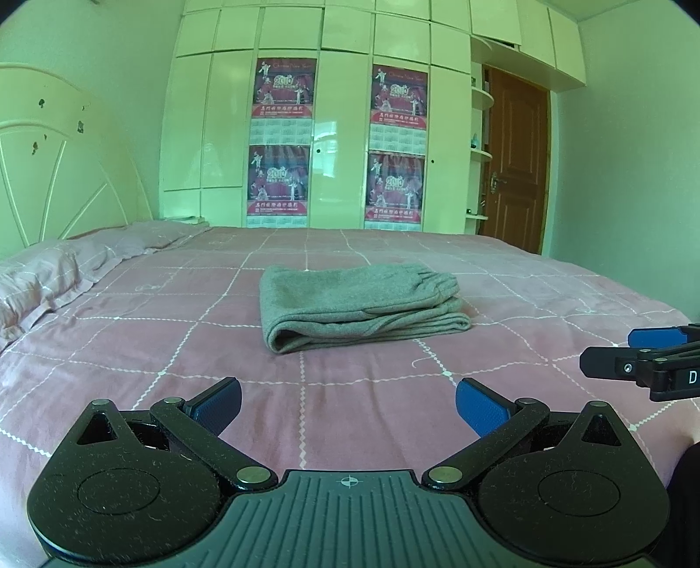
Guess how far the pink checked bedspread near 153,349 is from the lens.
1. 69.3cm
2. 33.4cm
2
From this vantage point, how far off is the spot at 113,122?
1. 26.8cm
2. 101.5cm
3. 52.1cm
2
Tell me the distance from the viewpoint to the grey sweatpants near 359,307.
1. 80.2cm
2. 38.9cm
2
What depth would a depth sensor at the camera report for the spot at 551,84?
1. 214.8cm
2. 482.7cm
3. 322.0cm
1
